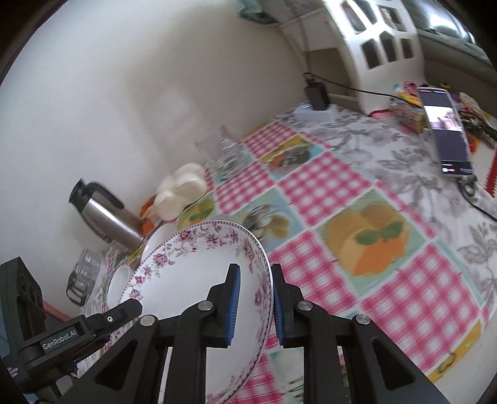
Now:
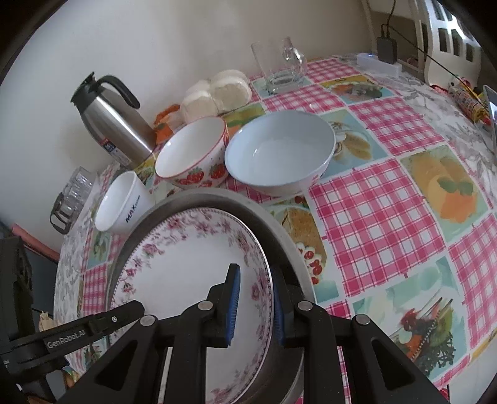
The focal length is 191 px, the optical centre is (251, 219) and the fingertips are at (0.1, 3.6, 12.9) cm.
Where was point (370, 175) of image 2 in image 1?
[286, 252]
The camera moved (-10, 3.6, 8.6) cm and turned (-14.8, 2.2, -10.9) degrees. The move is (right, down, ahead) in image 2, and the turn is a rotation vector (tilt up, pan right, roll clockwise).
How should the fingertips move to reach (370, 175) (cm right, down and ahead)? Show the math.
Same point in image 1: (286, 252)
Lens distortion: too large to triangulate
Depth by eye ~ 18.3 cm
Right of the camera ~ 13.4 cm
Down from the camera ~ -5.0 cm
Offset = (right, down, depth) - fingertips = (13.4, -5.0, 18.3) - (0.1, 3.6, 12.9) = (13.3, -8.6, 5.4) cm
Between the fingers? no
